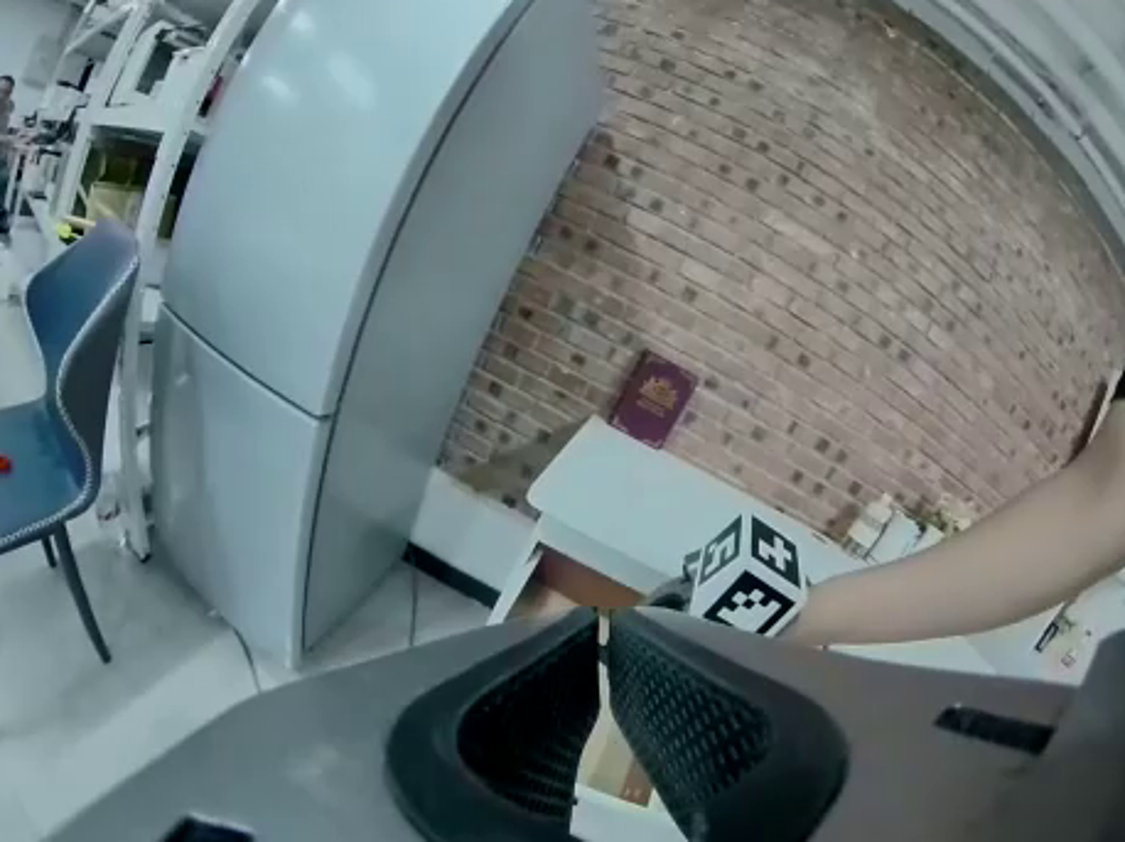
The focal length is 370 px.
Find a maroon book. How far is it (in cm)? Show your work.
Position in the image: (654, 391)
Edges: (624, 384), (678, 413)
Size in pixels = √((678 - 624)² + (413 - 384)²) = 61 px
Actual size ≈ 15.9 cm
Depth = focal length × actual size / size in pixels = 370 × 15.9 / 61 = 96.4 cm
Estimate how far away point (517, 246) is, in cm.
82.0
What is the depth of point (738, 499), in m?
0.937
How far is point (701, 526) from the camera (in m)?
0.650
